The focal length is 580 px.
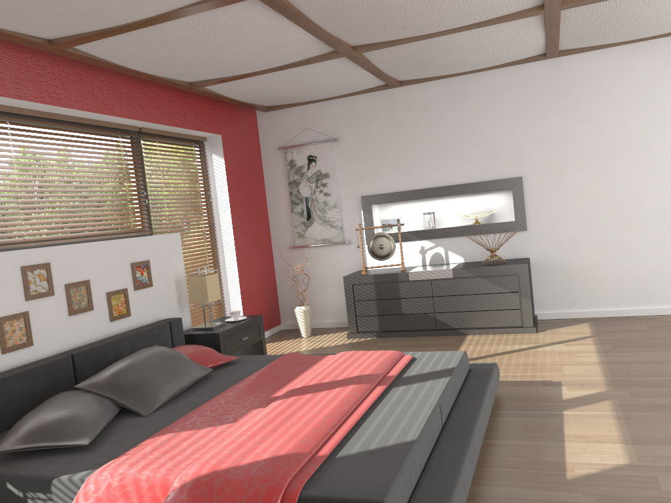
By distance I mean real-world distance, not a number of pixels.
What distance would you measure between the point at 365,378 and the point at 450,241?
309cm

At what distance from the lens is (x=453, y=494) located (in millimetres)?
2022

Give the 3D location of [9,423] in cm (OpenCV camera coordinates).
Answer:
(-165, 87, 295)

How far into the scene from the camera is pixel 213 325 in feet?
15.1

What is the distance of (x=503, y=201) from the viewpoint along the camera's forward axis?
5801mm

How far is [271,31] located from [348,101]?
252cm

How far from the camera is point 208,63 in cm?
396

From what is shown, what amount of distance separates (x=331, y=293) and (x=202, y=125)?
2205 millimetres

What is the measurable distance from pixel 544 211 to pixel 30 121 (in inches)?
170

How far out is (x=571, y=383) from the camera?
3.61 meters

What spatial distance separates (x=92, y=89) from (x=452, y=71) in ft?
9.66

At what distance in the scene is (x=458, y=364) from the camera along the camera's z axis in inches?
126

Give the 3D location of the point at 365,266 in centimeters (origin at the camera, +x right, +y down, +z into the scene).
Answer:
(29, 15, 569)

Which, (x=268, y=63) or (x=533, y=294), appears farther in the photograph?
(x=533, y=294)

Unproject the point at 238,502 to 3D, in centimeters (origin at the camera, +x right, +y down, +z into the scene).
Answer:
(-31, 81, 187)

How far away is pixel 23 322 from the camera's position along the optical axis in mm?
3293

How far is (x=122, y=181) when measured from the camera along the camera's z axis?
4.56m

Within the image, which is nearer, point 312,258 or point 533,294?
point 533,294

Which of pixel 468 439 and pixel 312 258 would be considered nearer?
pixel 468 439

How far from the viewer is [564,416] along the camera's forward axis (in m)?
3.10

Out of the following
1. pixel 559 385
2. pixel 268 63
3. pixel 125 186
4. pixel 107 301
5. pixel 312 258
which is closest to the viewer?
pixel 559 385

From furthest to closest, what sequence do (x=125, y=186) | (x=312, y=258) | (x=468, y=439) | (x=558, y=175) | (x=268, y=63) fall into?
(x=312, y=258)
(x=558, y=175)
(x=125, y=186)
(x=268, y=63)
(x=468, y=439)

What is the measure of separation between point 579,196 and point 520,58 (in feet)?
4.46
